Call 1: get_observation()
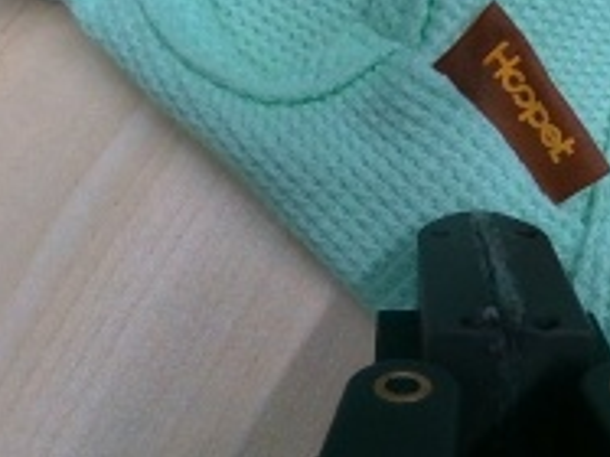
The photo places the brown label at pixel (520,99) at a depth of 10.3 centimeters.
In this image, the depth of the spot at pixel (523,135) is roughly 10.0 centimeters.
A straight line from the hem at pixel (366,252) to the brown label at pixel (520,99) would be 3.3 centimeters long.
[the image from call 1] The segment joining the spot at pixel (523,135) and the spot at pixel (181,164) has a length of 5.8 centimeters.
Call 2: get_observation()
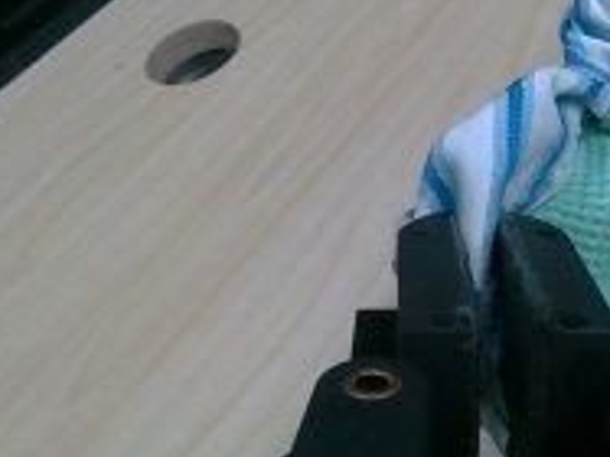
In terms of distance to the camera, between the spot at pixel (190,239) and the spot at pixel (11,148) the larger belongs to the spot at pixel (11,148).
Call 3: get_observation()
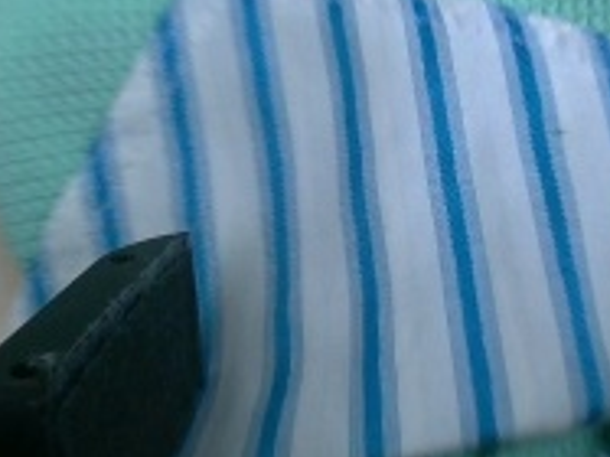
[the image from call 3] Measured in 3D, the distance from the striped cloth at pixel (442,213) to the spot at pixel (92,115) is 5.2 centimeters.
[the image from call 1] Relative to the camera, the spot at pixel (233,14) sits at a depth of 12.7 centimeters.
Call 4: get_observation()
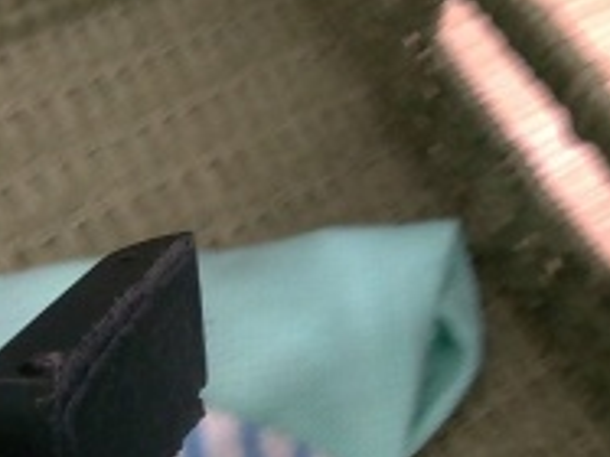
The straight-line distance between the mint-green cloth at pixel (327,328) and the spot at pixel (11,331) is 10.2 centimeters.
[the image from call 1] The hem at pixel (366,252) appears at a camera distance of 9.8 centimeters.
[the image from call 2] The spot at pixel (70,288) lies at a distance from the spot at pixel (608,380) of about 25.3 centimeters.
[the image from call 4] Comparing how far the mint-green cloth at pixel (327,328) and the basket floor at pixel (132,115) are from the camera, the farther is the basket floor.
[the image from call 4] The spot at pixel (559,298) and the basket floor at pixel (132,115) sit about 16.6 centimeters from each other.
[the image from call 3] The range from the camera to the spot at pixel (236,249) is 9.9 centimeters.
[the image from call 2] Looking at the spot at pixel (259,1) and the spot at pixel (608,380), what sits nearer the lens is the spot at pixel (608,380).
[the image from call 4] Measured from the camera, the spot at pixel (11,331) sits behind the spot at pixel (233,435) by 3.9 centimeters.
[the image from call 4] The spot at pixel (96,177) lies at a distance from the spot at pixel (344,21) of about 10.3 centimeters.
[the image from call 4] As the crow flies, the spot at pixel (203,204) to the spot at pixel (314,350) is 7.5 centimeters.
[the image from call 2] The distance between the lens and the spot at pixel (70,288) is 29.1 centimeters.
